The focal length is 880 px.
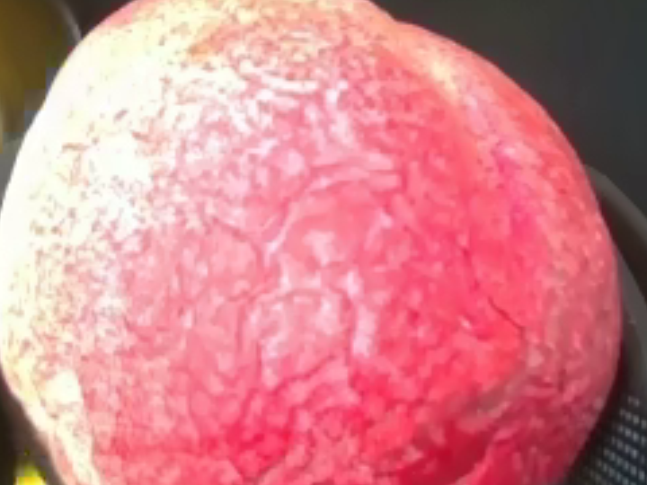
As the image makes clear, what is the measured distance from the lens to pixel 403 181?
0.272ft

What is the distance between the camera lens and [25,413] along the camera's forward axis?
0.088 m

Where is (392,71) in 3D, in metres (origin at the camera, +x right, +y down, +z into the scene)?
(0.007, -0.017, 0.089)

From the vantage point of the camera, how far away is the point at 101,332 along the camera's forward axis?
0.273 feet

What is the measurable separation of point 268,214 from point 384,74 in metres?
0.019

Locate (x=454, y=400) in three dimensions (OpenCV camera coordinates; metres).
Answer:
(0.012, 0.014, 0.083)

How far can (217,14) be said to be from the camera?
91 mm

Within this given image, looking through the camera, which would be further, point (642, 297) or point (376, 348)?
point (642, 297)

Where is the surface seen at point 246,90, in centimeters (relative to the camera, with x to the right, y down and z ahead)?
(-0.8, -1.5, 8.5)

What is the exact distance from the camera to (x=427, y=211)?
0.272ft

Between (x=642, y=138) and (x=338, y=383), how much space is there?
0.619 ft

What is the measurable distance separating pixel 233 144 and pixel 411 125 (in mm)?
17

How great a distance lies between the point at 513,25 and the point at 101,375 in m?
0.183

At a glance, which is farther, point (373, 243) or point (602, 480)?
point (602, 480)

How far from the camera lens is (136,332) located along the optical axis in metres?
0.082

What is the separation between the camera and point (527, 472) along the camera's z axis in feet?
0.296

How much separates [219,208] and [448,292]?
2.2cm

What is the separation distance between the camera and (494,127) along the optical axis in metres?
0.094

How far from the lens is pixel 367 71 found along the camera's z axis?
87 millimetres

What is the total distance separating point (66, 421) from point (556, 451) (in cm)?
5.0
